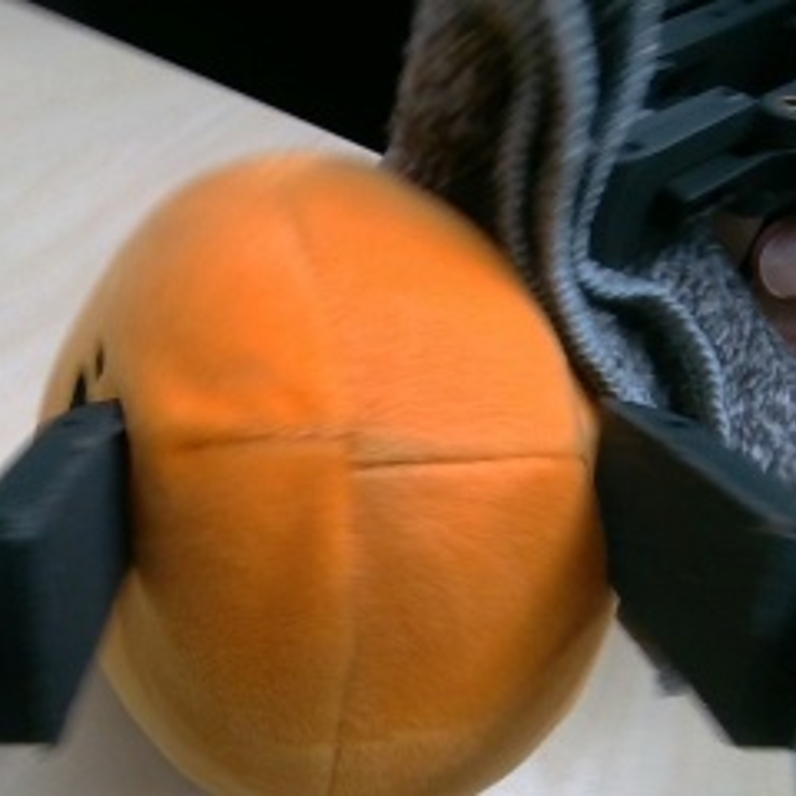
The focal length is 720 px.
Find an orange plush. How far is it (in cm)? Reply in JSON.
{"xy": [363, 605], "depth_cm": 8.0}
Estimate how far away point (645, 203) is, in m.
0.12
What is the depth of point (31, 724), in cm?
6.9
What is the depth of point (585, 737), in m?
0.20
